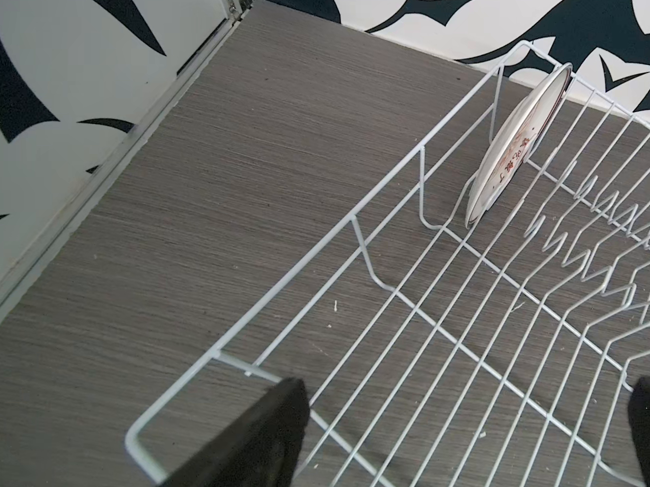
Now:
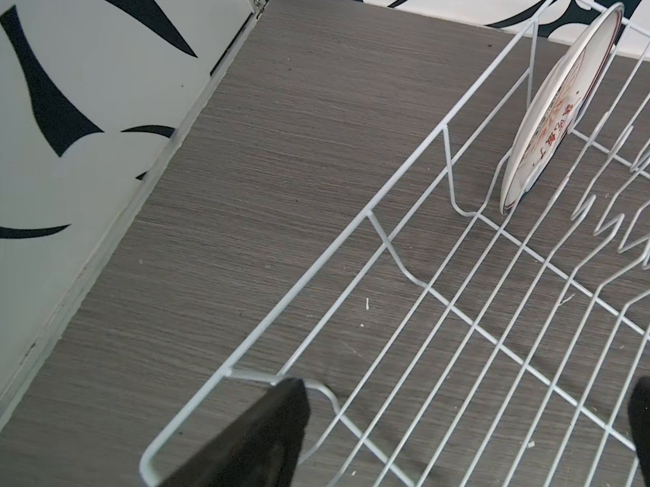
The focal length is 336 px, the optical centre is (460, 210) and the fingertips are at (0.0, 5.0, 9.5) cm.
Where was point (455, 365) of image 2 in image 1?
[417, 364]
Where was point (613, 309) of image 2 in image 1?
[556, 315]
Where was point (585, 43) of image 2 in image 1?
[544, 90]
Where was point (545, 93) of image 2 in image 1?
[509, 128]
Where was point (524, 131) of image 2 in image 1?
[490, 158]
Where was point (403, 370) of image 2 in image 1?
[368, 368]
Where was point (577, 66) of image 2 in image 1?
[535, 107]
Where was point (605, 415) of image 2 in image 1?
[547, 408]
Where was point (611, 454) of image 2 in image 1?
[550, 441]
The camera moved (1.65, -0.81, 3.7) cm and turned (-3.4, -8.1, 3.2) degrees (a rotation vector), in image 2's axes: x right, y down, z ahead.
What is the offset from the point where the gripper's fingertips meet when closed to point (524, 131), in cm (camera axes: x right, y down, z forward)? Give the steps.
In image 1: (490, 158)
Lens distortion: small
Without the rotation = (490, 158) rotated by (3.4, 8.1, -3.2) degrees = (536, 133)
Shift in x = 536 - 524 = 12 px
Pixels from centre = 536 - 460 = 76 px
Depth = (focal length × move right - pixels from centre × move ahead) / shift = (336 × 1.65 - 76 × 3.7) / 12 = (554.4 - 281.2) / 12 = 273.2 / 12 = 22.8 cm
Right of the camera ≈ 4.3 cm
Down from the camera ≈ -5.0 cm
From the fingertips = (right, down, depth) - fingertips = (4.3, -5.0, 22.8) - (0.0, 5.0, 9.5) = (4.3, -10.0, 13.3) cm
If I closed now, would that point be between the fingertips? no
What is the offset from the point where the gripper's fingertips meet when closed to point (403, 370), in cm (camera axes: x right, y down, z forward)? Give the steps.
In image 1: (368, 368)
Lens distortion: small
Without the rotation = (368, 368) rotated by (3.4, 8.1, -3.2) degrees = (427, 344)
Shift in y = 344 - 370 = -26 px
Pixels from centre = 344 - 210 = 134 px
Depth = (focal length × move down - pixels from centre × move ahead) / shift = (336 × (-0.81) - 134 × 3.7) / (-26) = (-272.16 - 495.8) / (-26) = -767.96 / (-26) = 29.5 cm
Right of the camera ≈ -5.1 cm
Down from the camera ≈ 13.2 cm
From the fingertips = (right, down, depth) - fingertips = (-5.1, 13.2, 29.5) - (0.0, 5.0, 9.5) = (-5.1, 8.2, 20.0) cm
If I closed now, would that point be between the fingertips? no
